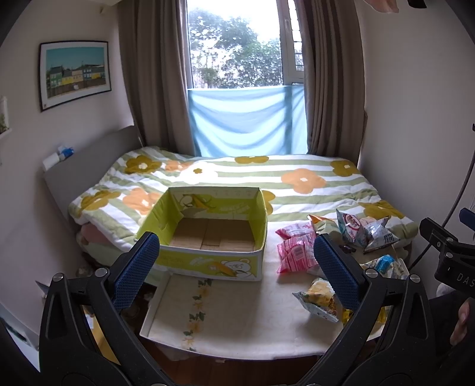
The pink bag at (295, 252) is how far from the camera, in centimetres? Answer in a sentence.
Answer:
The camera sees the pink bag at (295, 252) at a depth of 45.0 cm.
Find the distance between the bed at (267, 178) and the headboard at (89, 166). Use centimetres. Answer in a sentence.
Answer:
The distance of the bed at (267, 178) from the headboard at (89, 166) is about 140.6 cm.
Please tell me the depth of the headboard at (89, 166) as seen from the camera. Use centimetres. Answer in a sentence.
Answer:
The depth at the headboard at (89, 166) is 110.2 cm.
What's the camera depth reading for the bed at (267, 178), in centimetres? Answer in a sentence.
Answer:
Seen from the camera, the bed at (267, 178) lies at a depth of 127.2 cm.
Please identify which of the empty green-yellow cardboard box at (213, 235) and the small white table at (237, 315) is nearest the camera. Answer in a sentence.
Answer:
From the camera's viewpoint, the closer of the empty green-yellow cardboard box at (213, 235) and the small white table at (237, 315) is the small white table.
